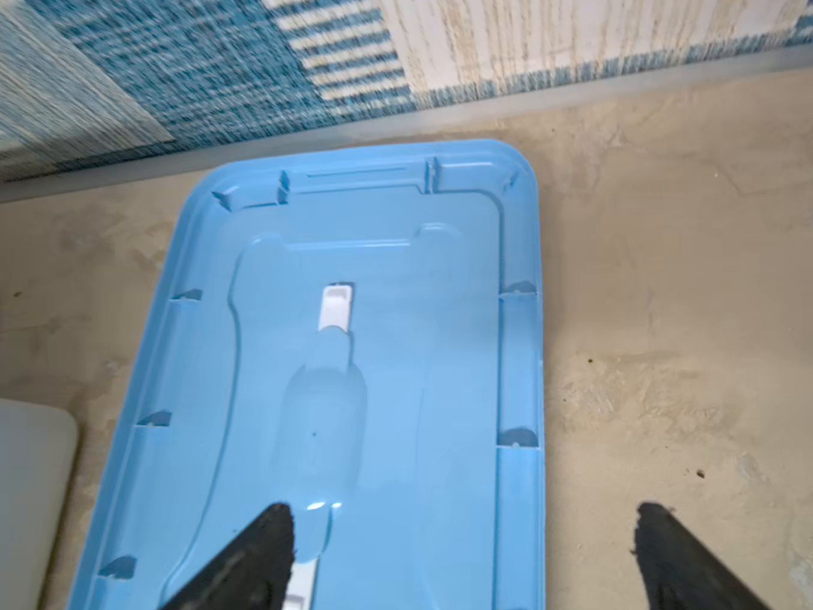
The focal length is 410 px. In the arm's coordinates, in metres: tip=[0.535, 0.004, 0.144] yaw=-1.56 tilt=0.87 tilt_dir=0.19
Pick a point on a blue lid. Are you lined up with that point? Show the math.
Blue lid: pixel (372, 420)
Going straight down, the gripper lands at: (508, 503)
Offset right in the picture ≈ -0.073 m
Offset up in the picture ≈ 0.039 m
Picture right, in the arm's axes = (cos(yaw), sin(yaw)) = (cos(-1.56), sin(-1.56)) = (0.011, -1.000)
Picture up, in the arm's axes = (-sin(yaw), cos(yaw)) = (1.000, 0.011)
Move = offset right × picture right + offset up × picture up = -0.073 × (0.011, -1.000) + 0.039 × (1.000, 0.011) = (0.038, 0.073) m
Target = tip + move = (0.535, 0.004) + (0.038, 0.073) = (0.573, 0.077) m
Distance to move = √(0.038² + 0.073²) = 0.082 m
Lined up (within 0.02 m)? 0.082 ≥ 0.02, so no
